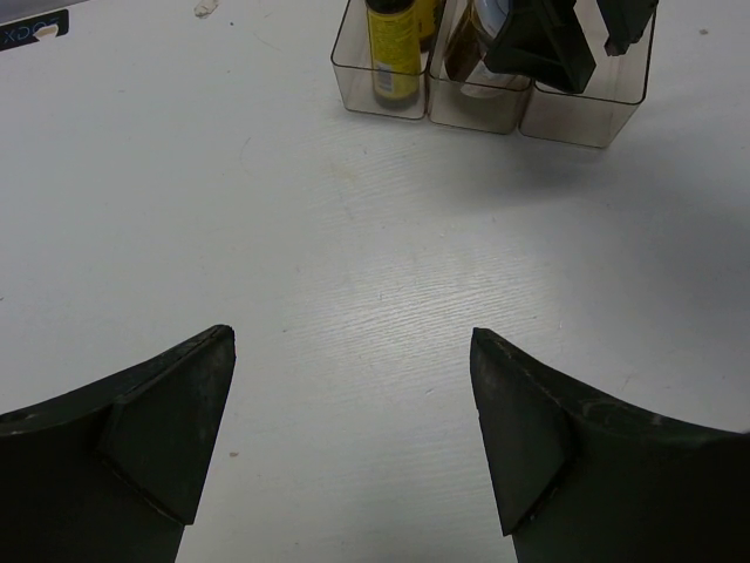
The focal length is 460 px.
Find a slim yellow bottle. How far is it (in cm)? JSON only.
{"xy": [391, 18], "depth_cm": 32.2}
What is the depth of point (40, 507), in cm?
6.4
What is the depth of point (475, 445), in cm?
33.4
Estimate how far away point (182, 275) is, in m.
0.398
